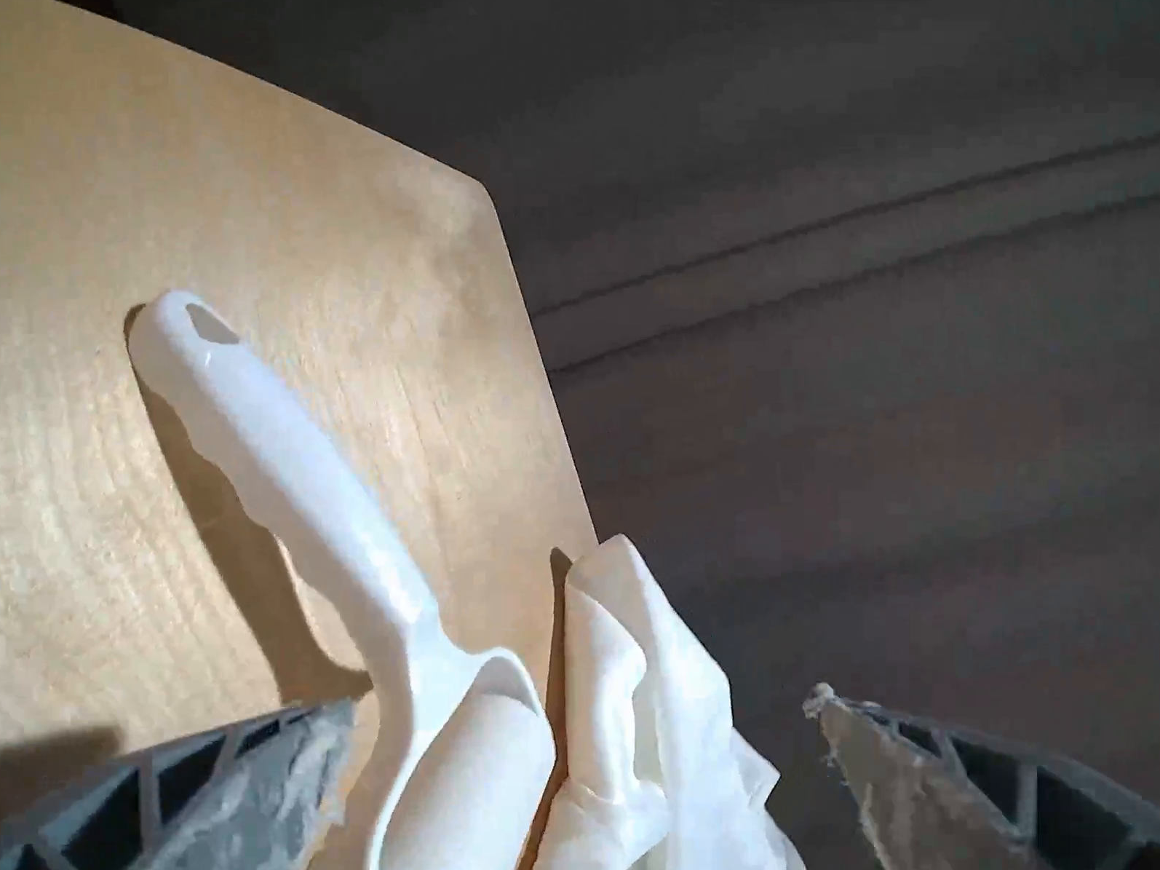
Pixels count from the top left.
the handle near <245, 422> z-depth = 16 centimetres.
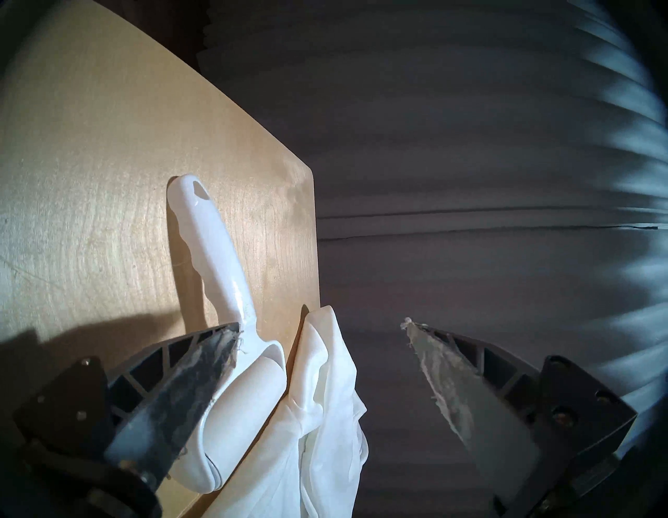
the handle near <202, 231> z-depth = 15 centimetres.
